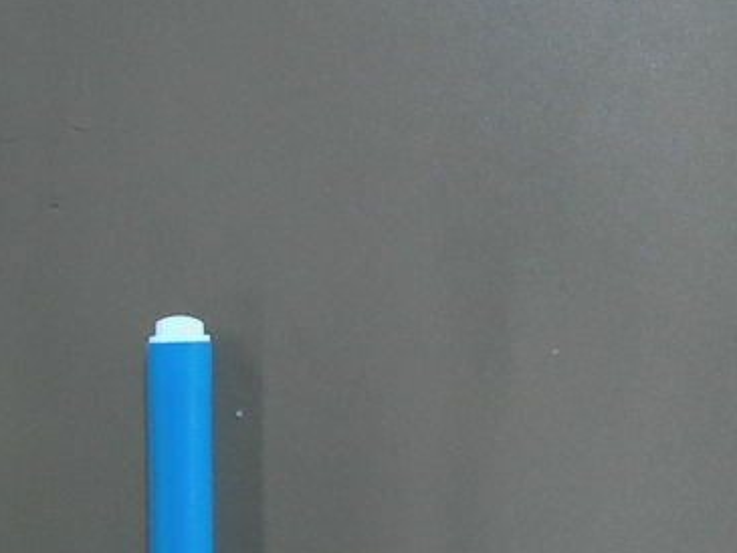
Input: distance from camera to the point at (435, 144)? In cm, please. Digits only.
Output: 24.1
Input: In this picture, how far from the camera is the point at (320, 360)? In cm, please. Digits only.
Output: 23.8
Input: What is the distance between the camera and the point at (685, 332)? In cm, please. Digits only.
Output: 23.6
Input: Along the viewing direction, how far away is the point at (124, 467)? In cm, please. Digits only.
Output: 23.7
Input: Estimate the camera's range to the point at (77, 364). In cm, please. Digits only.
Output: 24.0
Input: what is distance of the point at (558, 386) to the camera
In cm, please. Digits only.
Output: 23.5
